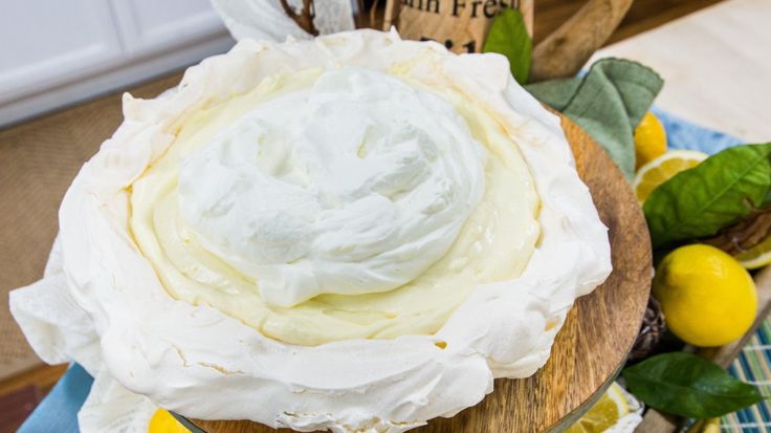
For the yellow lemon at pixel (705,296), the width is 5.7 centimetres.
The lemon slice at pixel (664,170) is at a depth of 79.6 centimetres.
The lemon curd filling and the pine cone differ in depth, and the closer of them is the lemon curd filling.
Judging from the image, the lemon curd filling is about 20.1 centimetres long.
